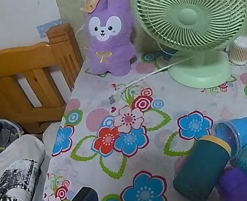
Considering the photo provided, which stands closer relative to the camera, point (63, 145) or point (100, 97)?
point (63, 145)

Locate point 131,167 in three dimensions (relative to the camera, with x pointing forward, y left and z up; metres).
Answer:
(0.399, -0.012, -0.129)

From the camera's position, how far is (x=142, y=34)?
24.47 inches

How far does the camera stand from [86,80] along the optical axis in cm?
61.8

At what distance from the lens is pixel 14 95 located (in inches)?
32.03

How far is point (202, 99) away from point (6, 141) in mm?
826

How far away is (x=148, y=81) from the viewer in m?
0.56

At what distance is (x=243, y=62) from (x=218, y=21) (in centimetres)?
28.2

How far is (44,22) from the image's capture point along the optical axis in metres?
0.61

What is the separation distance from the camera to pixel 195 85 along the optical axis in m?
0.51

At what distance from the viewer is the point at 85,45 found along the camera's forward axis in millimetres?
668

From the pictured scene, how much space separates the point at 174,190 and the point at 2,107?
2.771 ft

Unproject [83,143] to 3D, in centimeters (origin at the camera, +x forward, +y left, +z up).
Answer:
(46.4, 9.2, -9.2)

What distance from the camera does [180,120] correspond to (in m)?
0.45

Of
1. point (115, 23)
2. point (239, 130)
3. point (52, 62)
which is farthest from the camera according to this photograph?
point (52, 62)

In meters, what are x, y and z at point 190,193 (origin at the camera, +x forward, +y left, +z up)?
(0.304, -0.102, -0.148)

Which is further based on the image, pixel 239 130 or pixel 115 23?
pixel 115 23

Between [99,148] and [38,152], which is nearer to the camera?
[99,148]

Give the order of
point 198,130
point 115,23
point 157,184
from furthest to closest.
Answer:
point 115,23 → point 198,130 → point 157,184

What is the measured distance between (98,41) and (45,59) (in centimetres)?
22.3

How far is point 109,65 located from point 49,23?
255 millimetres

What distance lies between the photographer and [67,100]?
0.83m

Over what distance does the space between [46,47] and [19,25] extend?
0.14 m
